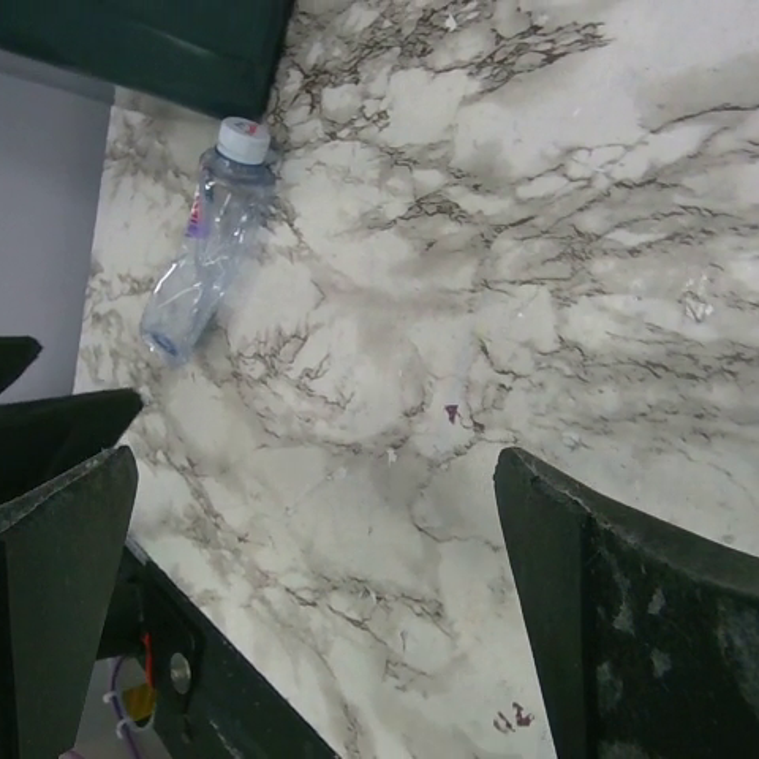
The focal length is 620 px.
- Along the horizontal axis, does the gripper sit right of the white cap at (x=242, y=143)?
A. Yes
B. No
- A
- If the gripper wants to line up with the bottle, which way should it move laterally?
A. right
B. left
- B
